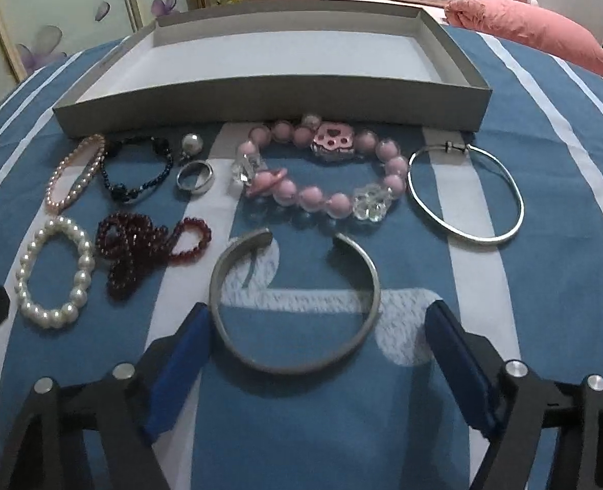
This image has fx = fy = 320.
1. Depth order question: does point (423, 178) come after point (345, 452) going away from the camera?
Yes
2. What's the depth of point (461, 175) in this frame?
0.158 meters
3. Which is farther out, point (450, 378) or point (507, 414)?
Point (450, 378)
